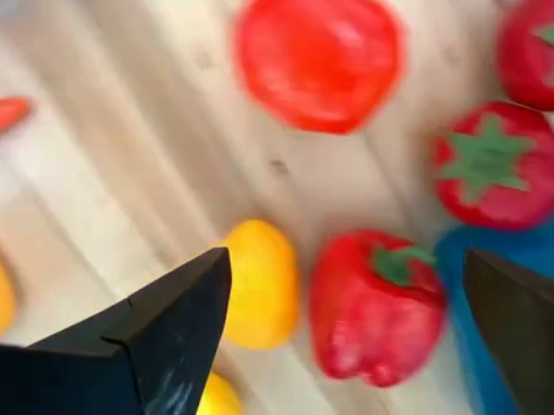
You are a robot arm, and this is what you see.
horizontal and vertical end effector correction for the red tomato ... 0 in to the left and 2 in up
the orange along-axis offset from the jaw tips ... 4 in
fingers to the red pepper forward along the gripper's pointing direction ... 3 in
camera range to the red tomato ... 7 in
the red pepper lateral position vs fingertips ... 1 in to the right
